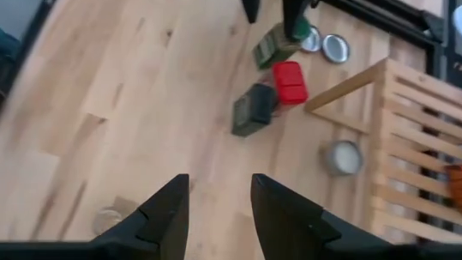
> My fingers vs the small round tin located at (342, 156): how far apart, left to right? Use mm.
236 millimetres right
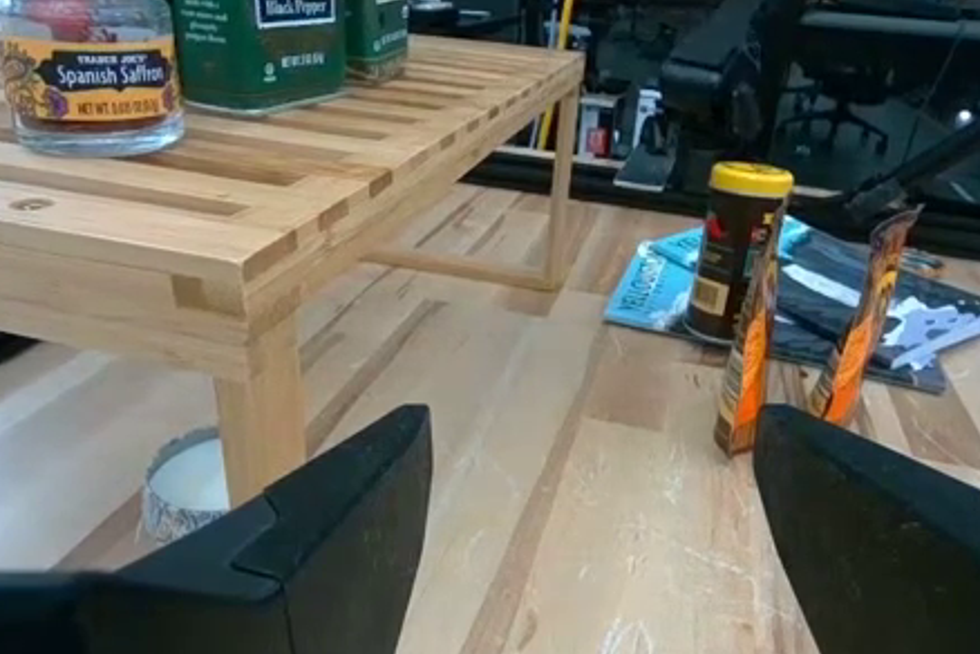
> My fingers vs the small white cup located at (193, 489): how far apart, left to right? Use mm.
140 millimetres left
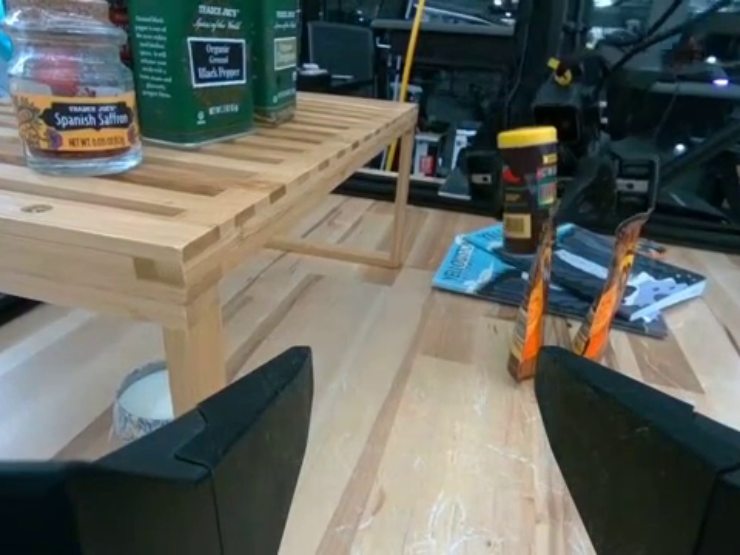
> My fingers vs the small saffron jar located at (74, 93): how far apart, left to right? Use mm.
114 millimetres left
